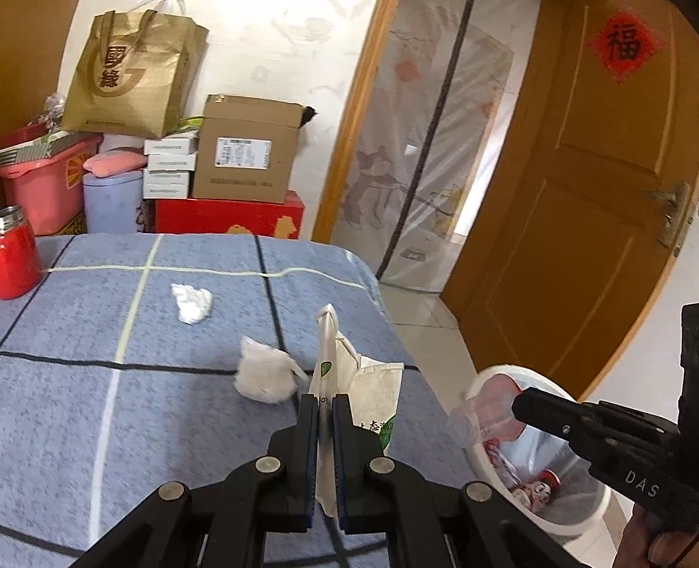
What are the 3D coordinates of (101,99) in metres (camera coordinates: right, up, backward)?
(-0.530, 0.439, -0.439)

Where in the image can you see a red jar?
(12,260)

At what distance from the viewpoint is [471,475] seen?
0.707 feet

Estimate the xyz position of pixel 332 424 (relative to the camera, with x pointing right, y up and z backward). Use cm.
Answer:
(-0.5, -4.9, -10.1)

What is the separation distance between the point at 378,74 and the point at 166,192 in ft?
2.961

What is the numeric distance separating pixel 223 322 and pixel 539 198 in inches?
47.27

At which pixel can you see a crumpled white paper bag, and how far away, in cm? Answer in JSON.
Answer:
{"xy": [367, 388], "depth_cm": 14.9}

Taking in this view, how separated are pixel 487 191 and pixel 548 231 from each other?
0.504 metres

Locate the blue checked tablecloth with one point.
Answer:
[50, 383]

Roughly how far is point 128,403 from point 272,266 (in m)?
0.265

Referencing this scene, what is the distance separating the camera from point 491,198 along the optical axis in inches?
53.19

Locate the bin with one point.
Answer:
(580, 520)

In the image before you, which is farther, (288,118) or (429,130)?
(429,130)

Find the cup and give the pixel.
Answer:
(481, 413)

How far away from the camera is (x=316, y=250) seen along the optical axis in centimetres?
49.7

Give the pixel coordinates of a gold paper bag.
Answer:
(134, 74)

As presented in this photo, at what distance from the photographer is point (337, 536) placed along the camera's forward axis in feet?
0.497

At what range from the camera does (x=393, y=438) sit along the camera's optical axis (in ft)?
0.759

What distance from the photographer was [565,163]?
88.5 centimetres

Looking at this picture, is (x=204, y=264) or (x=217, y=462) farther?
(x=204, y=264)

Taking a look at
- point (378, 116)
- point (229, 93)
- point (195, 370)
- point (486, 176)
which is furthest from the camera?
point (486, 176)

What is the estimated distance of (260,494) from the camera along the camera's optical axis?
0.207 ft

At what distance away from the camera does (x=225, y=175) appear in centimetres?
69.6
